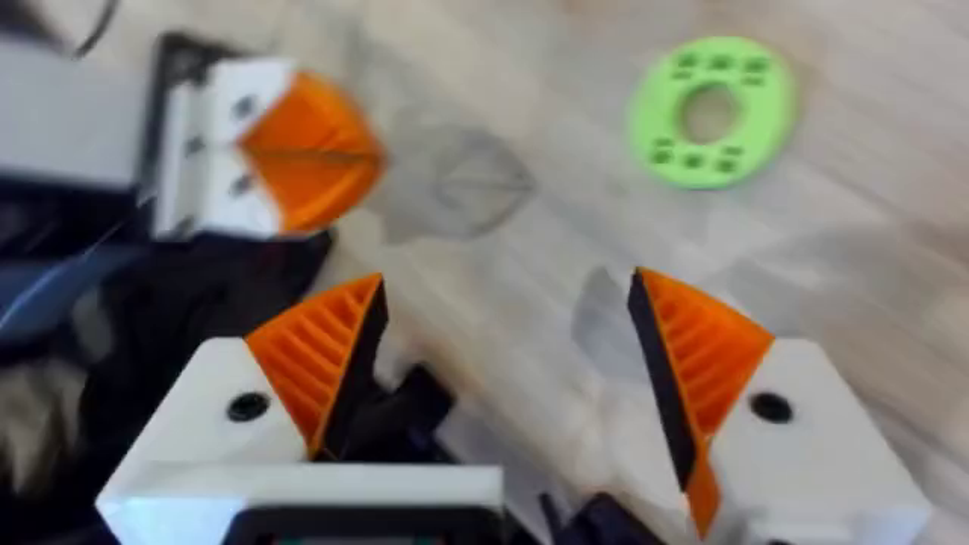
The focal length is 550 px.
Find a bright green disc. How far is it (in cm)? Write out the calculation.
Location: (709, 111)
Endpoints: (647, 79), (781, 146)
Apparent size = √((781 − 647)² + (146 − 79)²) = 150 px
Physical size ≈ 8.7 cm
Depth = focal length × physical size ÷ apparent size = 550 × 8.7 ÷ 150 = 31.9 cm
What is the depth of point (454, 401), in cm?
44.2
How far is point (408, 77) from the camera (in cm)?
44.3
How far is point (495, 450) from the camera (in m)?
0.428
